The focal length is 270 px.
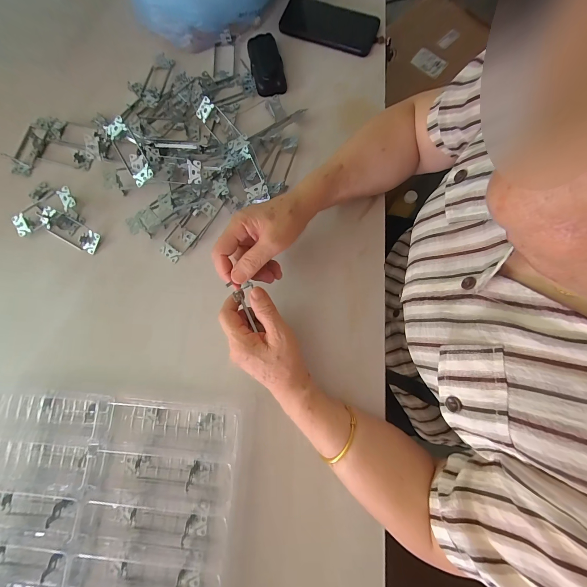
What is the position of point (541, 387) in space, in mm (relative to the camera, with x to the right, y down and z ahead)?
(167, 63, 181)

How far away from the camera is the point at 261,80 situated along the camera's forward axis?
446 millimetres

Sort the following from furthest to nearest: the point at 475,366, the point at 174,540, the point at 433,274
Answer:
the point at 174,540 > the point at 433,274 > the point at 475,366

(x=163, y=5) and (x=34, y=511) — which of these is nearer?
(x=34, y=511)

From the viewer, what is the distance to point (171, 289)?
1.353 feet

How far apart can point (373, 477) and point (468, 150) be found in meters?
0.356

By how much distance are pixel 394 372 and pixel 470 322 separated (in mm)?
246

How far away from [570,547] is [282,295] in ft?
1.044

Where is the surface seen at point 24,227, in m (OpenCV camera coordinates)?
(-0.410, -0.102, 0.421)

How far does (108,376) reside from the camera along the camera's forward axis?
0.391m

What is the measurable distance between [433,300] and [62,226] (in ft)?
1.757

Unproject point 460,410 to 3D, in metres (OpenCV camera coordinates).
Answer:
(0.140, 0.097, 0.227)

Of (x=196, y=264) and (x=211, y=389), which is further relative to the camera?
(x=196, y=264)

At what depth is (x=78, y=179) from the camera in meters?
0.441

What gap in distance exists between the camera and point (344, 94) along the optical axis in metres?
0.451

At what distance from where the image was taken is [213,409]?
1.186 ft

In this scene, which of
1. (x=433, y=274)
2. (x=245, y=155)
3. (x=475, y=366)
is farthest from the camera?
(x=245, y=155)

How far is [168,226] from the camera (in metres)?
0.418

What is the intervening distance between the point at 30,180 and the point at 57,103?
0.165 meters

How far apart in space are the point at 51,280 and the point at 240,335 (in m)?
0.327

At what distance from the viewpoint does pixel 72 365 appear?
40.0cm

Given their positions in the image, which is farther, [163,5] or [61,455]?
[163,5]

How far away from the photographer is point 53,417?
1.181ft
